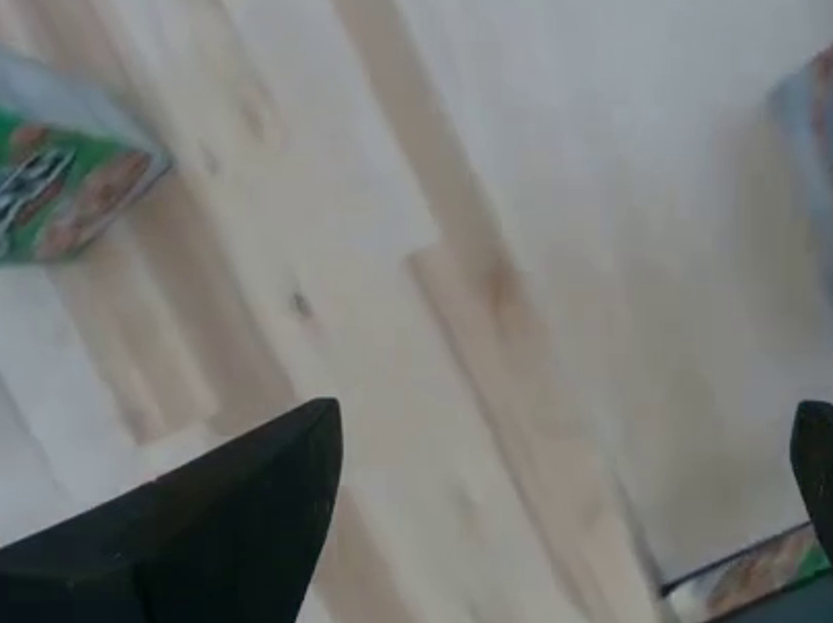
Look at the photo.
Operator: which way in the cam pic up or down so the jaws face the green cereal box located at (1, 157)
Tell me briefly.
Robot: Needs to go up.
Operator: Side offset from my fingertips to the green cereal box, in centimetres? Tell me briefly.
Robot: 17.5 centimetres left.
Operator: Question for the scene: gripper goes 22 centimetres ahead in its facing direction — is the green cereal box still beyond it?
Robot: no
